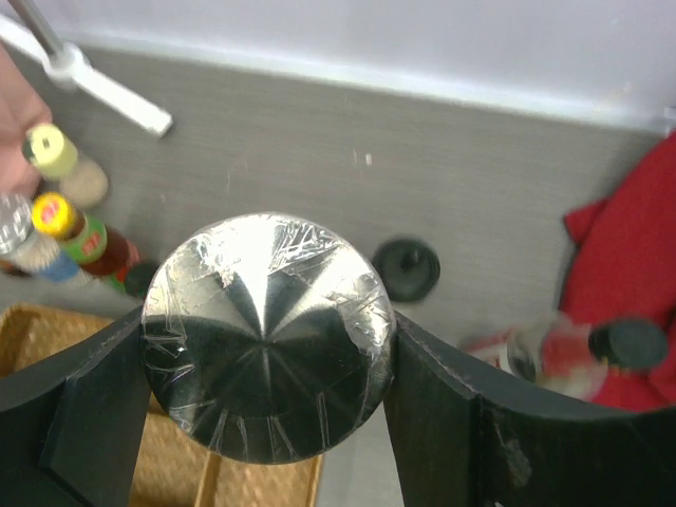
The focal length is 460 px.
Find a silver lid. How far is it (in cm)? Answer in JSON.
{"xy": [3, 221], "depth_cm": 41.2}
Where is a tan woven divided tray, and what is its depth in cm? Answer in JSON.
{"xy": [187, 477], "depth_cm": 47.3}
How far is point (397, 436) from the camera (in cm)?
12.2
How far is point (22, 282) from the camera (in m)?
0.553
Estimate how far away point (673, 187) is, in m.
0.474
